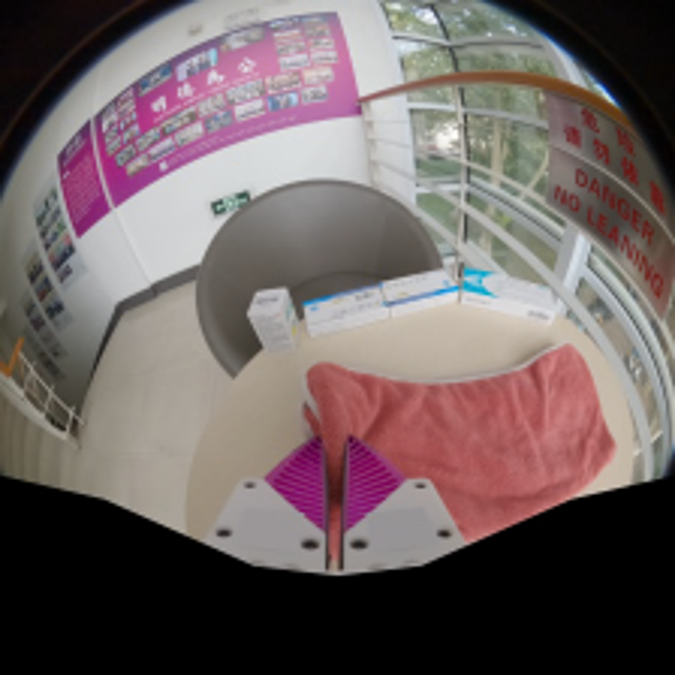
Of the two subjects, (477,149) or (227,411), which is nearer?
(227,411)

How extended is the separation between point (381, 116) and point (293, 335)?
1.976 metres

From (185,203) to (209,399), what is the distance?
1553mm

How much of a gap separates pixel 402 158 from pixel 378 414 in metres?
2.080

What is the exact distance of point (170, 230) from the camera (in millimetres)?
1777

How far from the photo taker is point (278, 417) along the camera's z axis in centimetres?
27.8

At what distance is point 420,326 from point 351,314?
0.092m

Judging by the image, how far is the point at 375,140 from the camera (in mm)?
1412

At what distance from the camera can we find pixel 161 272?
2.034 meters

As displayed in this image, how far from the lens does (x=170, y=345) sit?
1620mm

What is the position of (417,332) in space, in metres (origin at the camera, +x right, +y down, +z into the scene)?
(0.101, -0.005, 0.326)

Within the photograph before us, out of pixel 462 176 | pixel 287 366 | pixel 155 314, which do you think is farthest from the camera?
pixel 155 314

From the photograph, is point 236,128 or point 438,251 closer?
point 438,251

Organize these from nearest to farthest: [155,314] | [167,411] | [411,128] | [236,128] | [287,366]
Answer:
[287,366] < [167,411] < [236,128] < [411,128] < [155,314]

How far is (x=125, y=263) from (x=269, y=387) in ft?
8.432

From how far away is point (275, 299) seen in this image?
308mm

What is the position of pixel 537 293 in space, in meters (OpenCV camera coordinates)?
(0.299, -0.064, 0.306)

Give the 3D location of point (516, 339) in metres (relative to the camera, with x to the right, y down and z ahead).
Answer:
(0.234, 0.003, 0.288)

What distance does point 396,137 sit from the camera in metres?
1.540

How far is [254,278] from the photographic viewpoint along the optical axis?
86.5cm

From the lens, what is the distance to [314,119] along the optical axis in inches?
54.55

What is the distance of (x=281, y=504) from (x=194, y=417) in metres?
1.368

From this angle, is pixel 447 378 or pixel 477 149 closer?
pixel 447 378
